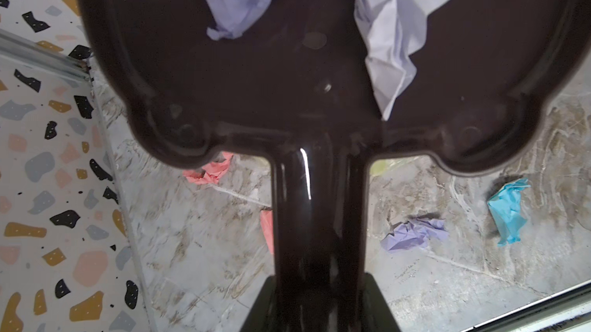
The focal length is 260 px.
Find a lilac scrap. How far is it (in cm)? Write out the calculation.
Location: (410, 235)
Opposite edges: (383, 238), (444, 229)
Span in the image = sqrt((444 - 383)**2 + (238 - 229)**2) = 62 px
Physical span ~ 8.3 cm
Distance from the camera = focal length * physical span / span in the image = 260 * 8.3 / 62 = 34.8 cm
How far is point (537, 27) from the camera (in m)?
0.09
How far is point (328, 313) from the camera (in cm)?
7.5
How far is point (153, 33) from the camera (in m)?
0.09
